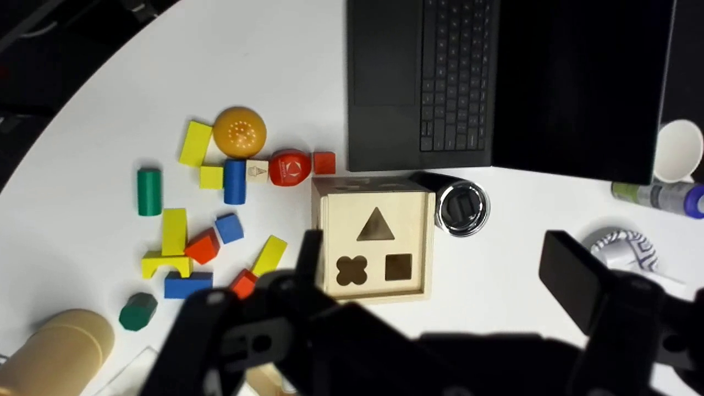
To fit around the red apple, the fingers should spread 2.3 inches.
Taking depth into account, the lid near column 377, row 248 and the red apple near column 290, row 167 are 6.3 inches apart.
